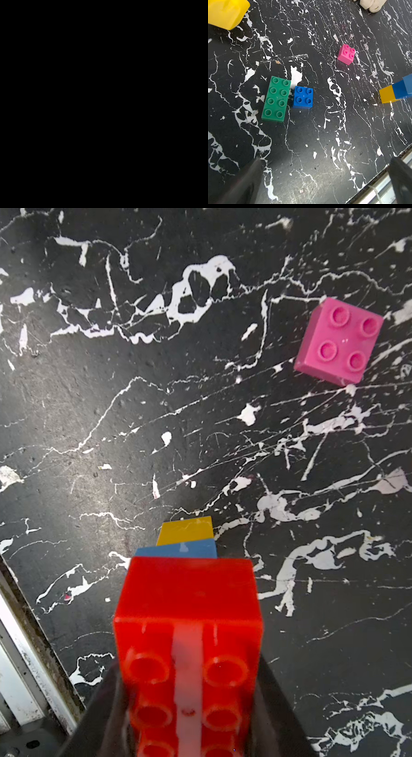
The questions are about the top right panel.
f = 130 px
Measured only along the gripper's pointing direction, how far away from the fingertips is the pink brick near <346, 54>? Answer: The pink brick near <346, 54> is 22.2 cm ahead.
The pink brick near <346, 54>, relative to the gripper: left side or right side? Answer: My answer: right.
